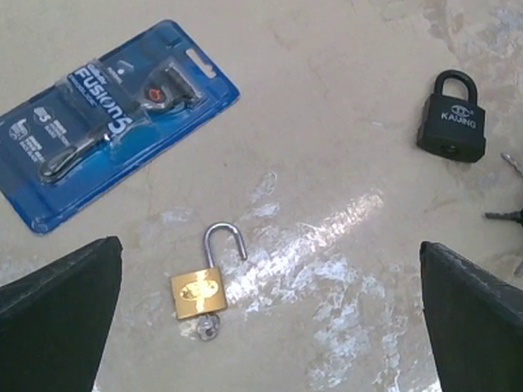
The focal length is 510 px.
In the image, which direction should the black padlock @ 452,135 be nudged to increase its distance from the brass padlock @ 197,290, right or left?
right

If I drag the black padlock @ 452,135 straight toward the brass padlock @ 197,290, which way does it move in the image, right or left?
left

